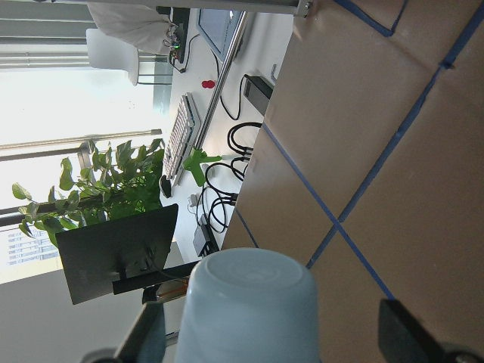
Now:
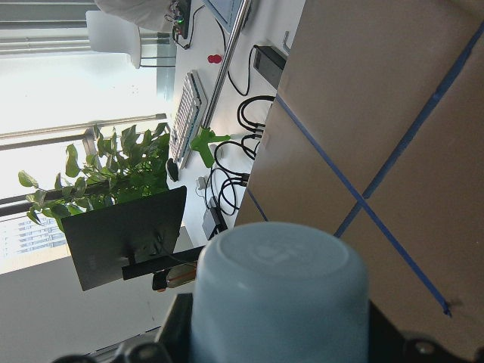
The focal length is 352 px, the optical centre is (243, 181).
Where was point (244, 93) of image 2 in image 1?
[235, 118]
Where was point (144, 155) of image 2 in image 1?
[138, 170]
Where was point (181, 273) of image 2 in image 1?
[171, 289]
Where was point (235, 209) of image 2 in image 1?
[224, 227]
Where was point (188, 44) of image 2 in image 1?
[184, 68]
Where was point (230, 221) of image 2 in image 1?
[219, 238]
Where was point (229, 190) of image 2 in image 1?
[219, 208]
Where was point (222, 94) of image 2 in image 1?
[214, 118]
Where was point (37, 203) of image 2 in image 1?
[29, 215]
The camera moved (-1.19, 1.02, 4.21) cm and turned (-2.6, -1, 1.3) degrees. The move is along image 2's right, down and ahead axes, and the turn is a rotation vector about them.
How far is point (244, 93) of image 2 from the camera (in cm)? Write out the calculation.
Match in image 1: (235, 118)
Lens distortion: small
Corrected for the turn = (235, 118) rotated by (2.6, 1, -1.3) degrees = (239, 102)
Parallax in y = 102 − 93 = 9 px, too small to triangulate
Depth ≈ 83.7 cm
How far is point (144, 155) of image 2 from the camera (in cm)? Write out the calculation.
Match in image 1: (138, 170)
Lens distortion: small
Corrected for the turn = (138, 170) rotated by (2.6, 1, -1.3) degrees = (144, 156)
Parallax in y = 156 − 155 = 1 px, too small to triangulate
Depth ≈ 292.6 cm
